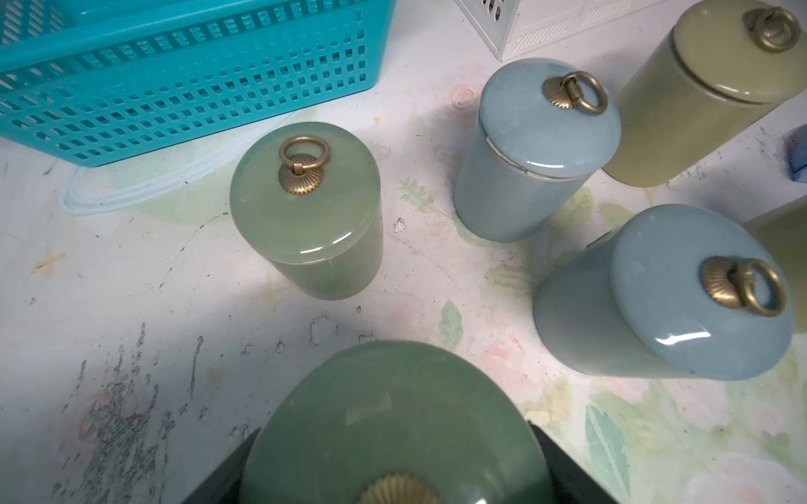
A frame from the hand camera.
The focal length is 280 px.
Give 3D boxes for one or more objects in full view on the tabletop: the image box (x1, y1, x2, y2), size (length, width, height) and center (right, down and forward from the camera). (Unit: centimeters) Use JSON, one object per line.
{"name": "olive ceramic canister", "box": [230, 122, 382, 300], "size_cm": [7.3, 7.2, 9.8], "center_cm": [-5.0, -1.4, 17.6]}
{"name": "blue ceramic canister", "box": [454, 58, 621, 242], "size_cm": [7.2, 6.2, 9.9], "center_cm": [7.4, -5.1, 19.4]}

